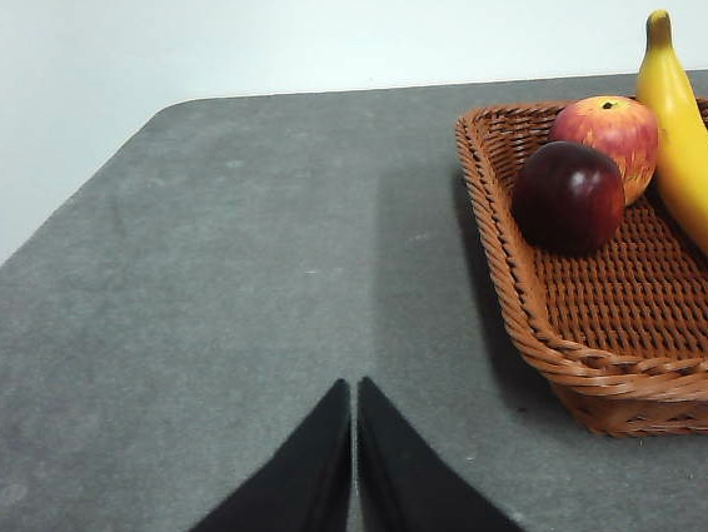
Operator: Need depth of the basket at pixel (594, 371) from the camera.
Robot: 20.5 cm
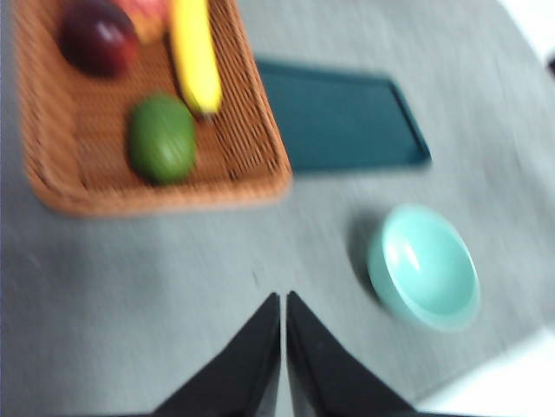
Operator: Need depth of the surface at (222, 43) from the camera.
Robot: 41.4 cm
